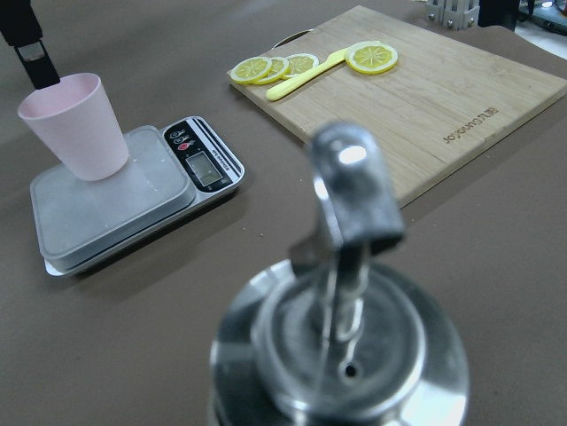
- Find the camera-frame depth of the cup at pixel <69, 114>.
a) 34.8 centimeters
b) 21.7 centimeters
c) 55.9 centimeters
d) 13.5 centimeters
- a
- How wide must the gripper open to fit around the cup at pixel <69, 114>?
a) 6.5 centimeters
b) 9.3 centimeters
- a
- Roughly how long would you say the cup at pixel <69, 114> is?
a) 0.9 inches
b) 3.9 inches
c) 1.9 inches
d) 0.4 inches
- b
